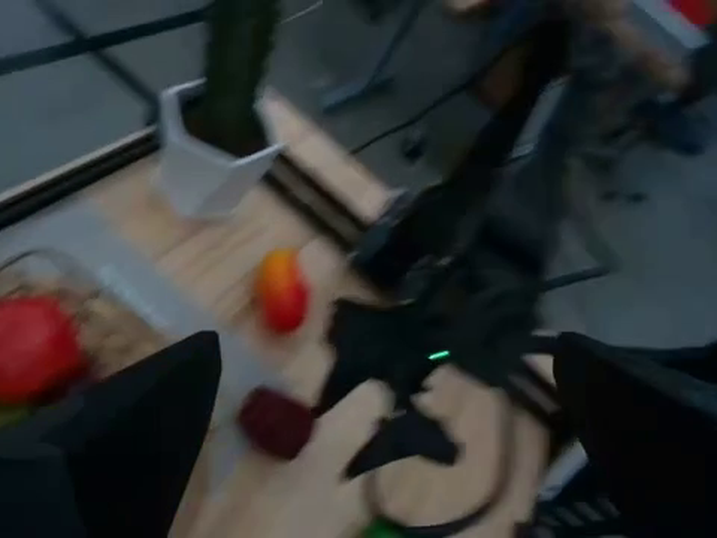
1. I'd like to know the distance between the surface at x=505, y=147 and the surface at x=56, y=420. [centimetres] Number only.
56.4
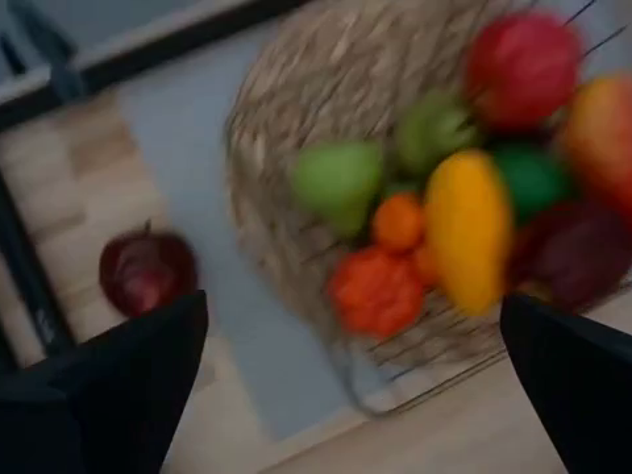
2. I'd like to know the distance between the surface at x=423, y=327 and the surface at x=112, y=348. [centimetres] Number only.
35.3
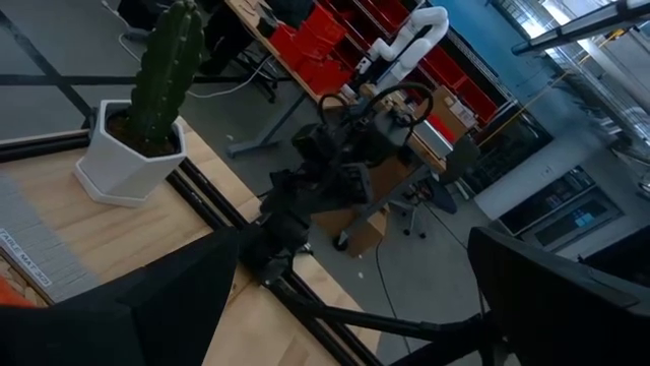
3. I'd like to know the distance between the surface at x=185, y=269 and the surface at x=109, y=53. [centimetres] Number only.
273.8
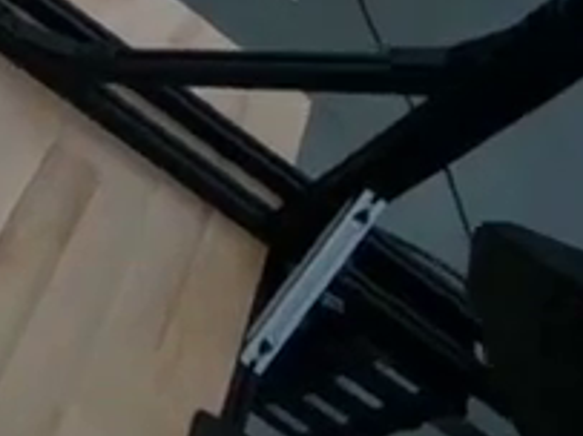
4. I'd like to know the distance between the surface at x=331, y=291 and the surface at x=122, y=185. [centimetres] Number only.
20.1
